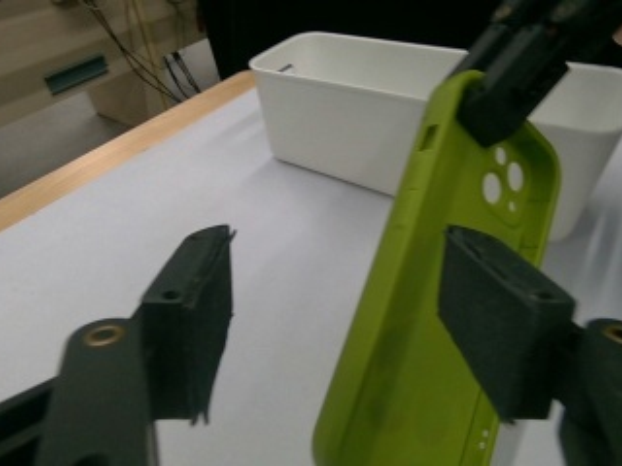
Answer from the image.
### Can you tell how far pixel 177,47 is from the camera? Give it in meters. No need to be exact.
That's 1.59 m.

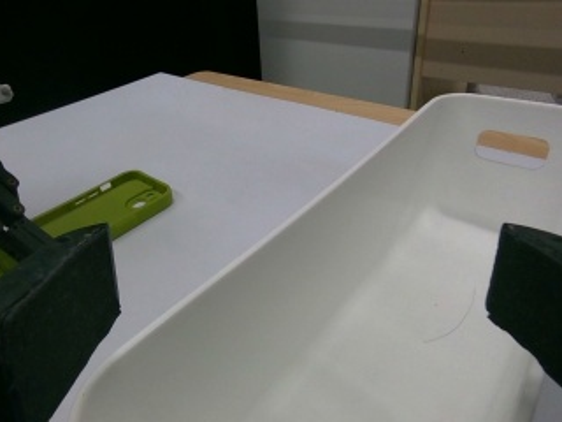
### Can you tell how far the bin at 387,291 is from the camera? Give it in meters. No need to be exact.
That's 0.24 m.

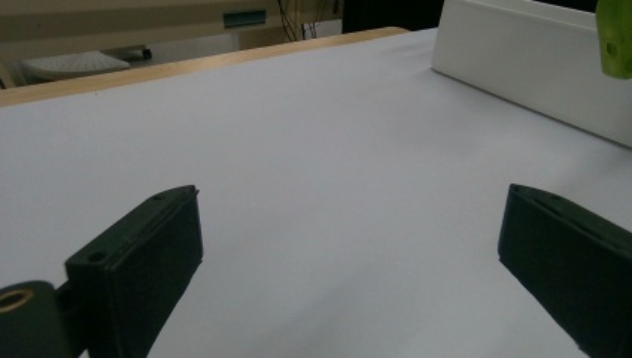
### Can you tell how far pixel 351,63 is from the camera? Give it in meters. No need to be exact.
That's 0.45 m.

